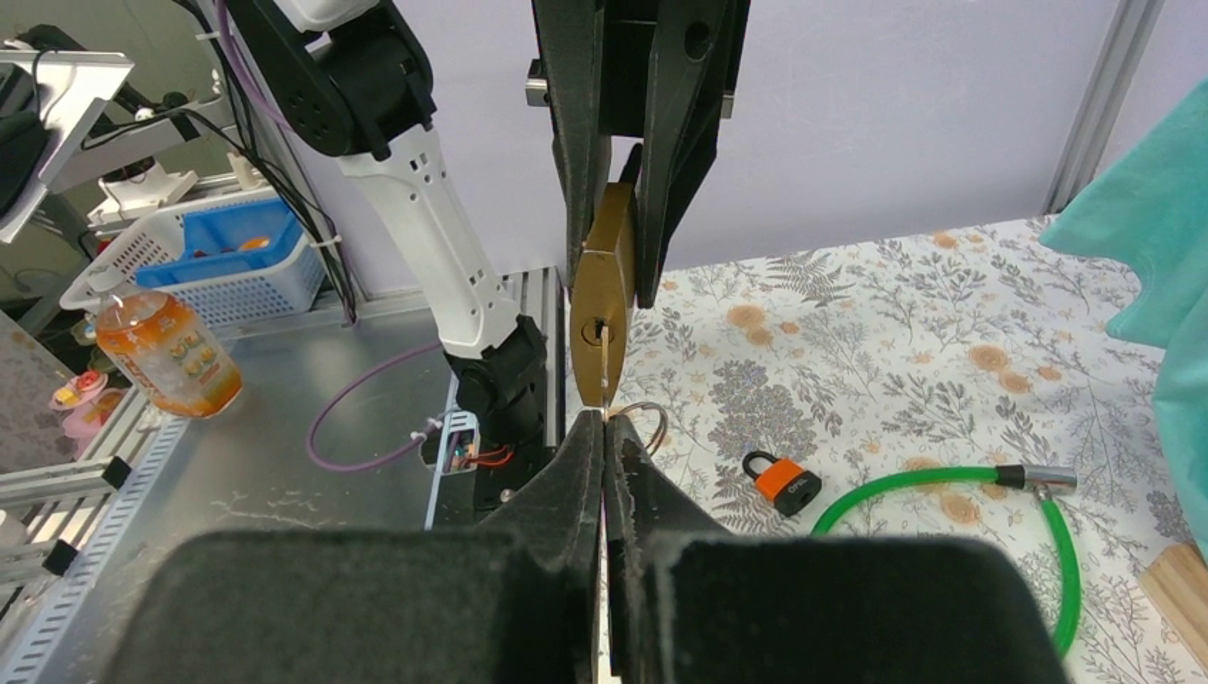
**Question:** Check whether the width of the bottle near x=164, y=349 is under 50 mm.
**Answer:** No.

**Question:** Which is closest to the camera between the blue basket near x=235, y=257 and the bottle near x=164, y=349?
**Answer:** The bottle.

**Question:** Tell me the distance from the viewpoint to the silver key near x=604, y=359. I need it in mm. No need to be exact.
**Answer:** 185 mm.

